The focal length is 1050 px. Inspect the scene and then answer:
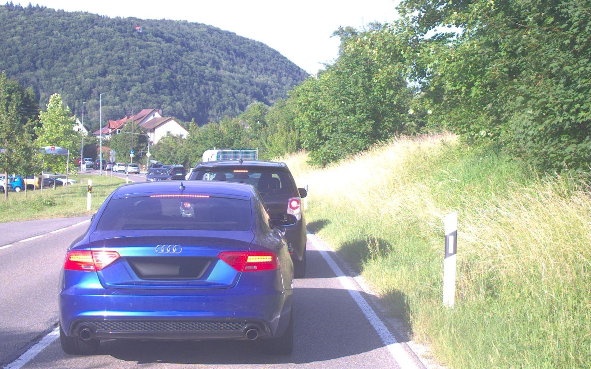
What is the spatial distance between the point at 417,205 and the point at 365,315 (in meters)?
14.0

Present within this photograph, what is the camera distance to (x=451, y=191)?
24763mm

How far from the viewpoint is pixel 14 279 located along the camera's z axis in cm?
1392

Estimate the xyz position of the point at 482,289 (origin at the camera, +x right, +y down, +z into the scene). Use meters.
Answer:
(2.00, 1.14, 11.19)

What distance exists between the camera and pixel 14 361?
8.19m

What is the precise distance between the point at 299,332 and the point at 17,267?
8.06m

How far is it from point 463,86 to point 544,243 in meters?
13.1

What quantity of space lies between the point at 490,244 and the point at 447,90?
15870 millimetres

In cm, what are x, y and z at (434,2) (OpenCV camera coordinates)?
(367, -463, 2747)

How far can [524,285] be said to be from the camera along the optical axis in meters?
10.4

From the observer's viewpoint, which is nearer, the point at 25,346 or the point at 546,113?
the point at 25,346

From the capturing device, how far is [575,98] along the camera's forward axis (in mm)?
18758

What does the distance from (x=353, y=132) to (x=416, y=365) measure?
167 ft

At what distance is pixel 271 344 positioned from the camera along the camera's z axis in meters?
7.91

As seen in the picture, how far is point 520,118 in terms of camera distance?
74.3ft

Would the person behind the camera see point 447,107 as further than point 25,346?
Yes

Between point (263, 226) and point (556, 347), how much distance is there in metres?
2.32

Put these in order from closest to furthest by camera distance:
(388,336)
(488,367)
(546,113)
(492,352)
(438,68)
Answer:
(488,367) → (492,352) → (388,336) → (546,113) → (438,68)

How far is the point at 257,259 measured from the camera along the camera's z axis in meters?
7.60

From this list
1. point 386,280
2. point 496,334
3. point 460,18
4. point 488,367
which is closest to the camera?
point 488,367

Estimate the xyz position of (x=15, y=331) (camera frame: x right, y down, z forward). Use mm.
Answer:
(-2526, 1367, 9585)

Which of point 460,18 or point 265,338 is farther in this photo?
point 460,18

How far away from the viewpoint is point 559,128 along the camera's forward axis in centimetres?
2070
